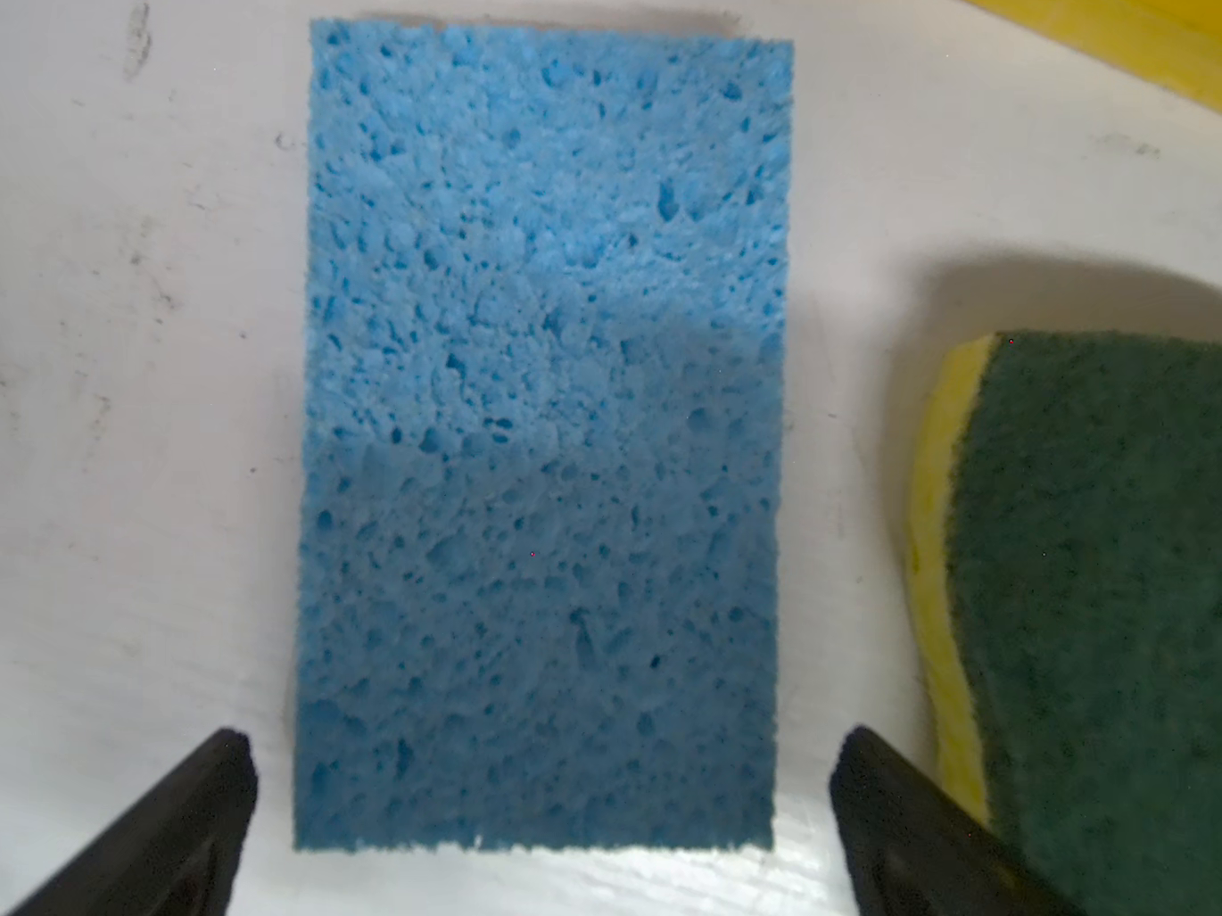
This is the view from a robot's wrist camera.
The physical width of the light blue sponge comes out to 2.9 inches.
